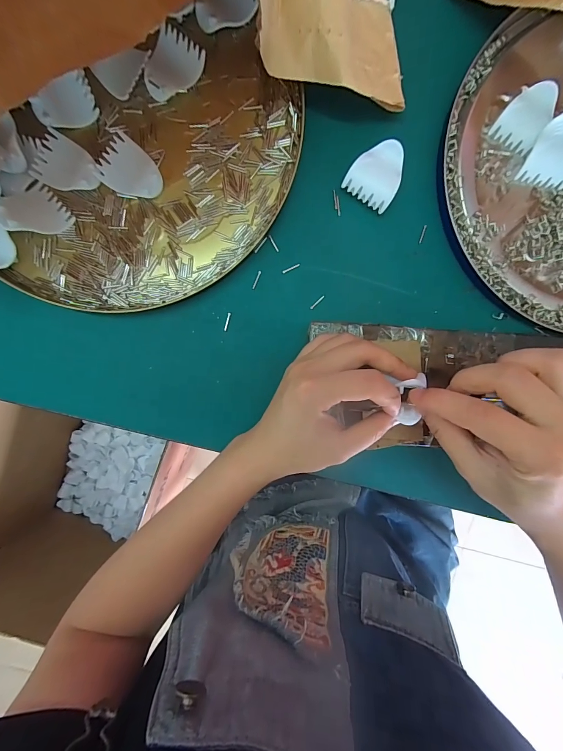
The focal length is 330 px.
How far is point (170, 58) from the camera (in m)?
0.253
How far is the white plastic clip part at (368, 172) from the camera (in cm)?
25.9
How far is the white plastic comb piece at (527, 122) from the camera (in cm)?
25.3
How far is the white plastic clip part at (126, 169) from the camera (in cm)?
26.4
